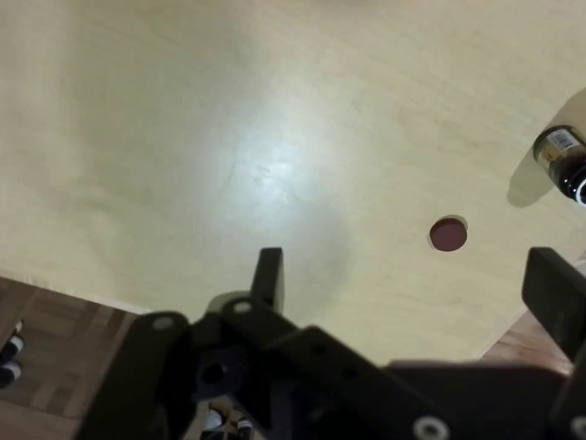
1. So which is further, the point at 217,338 or the dark red lid @ 448,234?
The dark red lid @ 448,234
2. distance camera the bottle @ 571,160
37.6 centimeters
3. Estimate the real-world distance between the bottle @ 571,160 and the dark red lid @ 448,234.
15.1 centimeters
4. Distance from camera to the point at 459,226: does it exceed 90 centimeters?
No
5. Say the depth of the point at 145,240.
52.9 centimeters
6. Give me the depth of the point at 381,202.
48.1 centimeters
7. I need the actual distance from the point at 295,74 to the point at 240,162, not the on-screen one.
10.8 centimeters
